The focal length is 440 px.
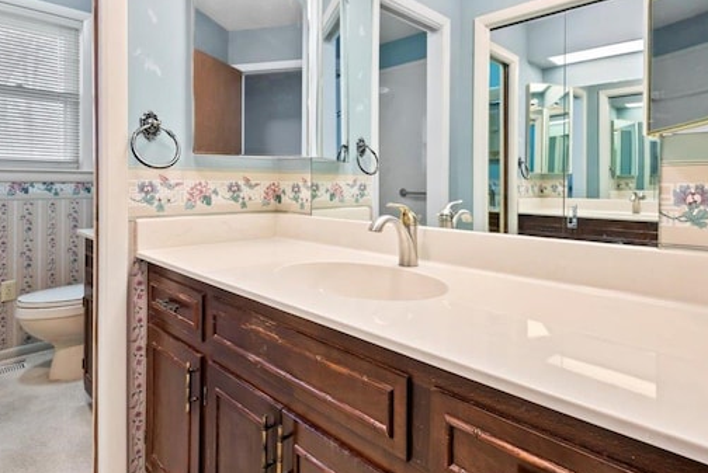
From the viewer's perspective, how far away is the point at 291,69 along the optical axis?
5.94 ft

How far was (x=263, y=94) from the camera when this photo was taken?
1801mm

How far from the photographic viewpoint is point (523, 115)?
46.9 inches

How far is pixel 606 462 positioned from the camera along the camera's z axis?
49cm

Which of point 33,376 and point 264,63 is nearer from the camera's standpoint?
point 264,63

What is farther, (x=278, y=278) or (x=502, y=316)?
(x=278, y=278)

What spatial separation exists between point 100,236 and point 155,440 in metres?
0.70

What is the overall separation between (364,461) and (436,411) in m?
0.20

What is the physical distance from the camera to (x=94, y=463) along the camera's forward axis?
5.01 ft

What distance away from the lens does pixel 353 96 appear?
1.66m

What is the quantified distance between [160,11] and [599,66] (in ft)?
4.61

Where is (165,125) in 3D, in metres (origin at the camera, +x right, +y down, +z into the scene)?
(-0.68, -0.40, 1.57)

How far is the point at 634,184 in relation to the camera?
101 cm

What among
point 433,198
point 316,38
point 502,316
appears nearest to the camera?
point 502,316

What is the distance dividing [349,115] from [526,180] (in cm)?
75

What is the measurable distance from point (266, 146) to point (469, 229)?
938 millimetres

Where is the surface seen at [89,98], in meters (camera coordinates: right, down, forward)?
(-1.73, -0.90, 2.86)

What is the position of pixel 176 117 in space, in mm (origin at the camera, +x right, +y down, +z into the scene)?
(-650, -438, 1603)

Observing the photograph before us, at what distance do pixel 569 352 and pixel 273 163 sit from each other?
5.07 feet

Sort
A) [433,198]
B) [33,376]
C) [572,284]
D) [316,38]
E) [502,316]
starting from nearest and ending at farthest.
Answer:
[502,316] < [572,284] < [433,198] < [316,38] < [33,376]

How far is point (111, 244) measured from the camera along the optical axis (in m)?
1.46

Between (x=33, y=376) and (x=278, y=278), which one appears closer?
(x=278, y=278)

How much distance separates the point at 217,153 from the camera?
1706mm
